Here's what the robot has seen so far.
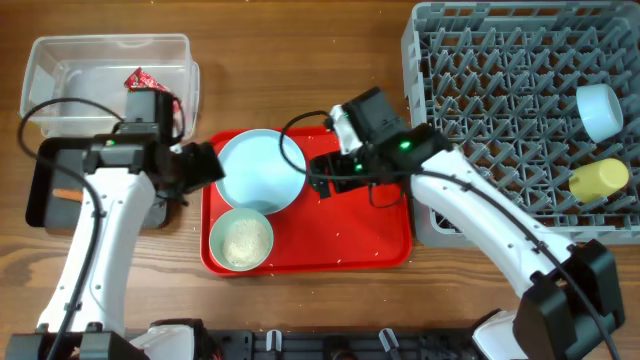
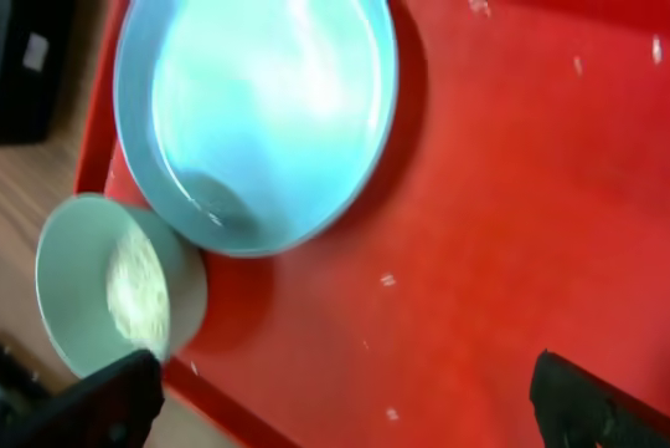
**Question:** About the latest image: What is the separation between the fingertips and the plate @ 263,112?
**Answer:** Around 180 mm

